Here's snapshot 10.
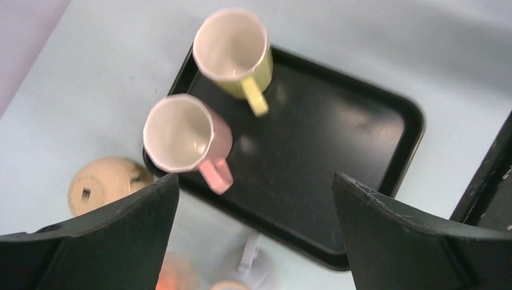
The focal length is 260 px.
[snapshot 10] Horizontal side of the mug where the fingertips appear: right
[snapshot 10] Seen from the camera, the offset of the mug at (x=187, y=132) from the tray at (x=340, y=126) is 0.20 m to the left, 0.01 m down and 0.04 m back.
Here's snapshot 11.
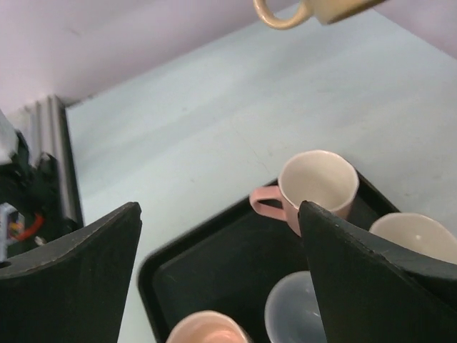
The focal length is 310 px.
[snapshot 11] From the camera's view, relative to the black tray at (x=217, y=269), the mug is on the right.
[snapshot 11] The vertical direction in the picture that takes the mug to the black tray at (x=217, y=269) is down.
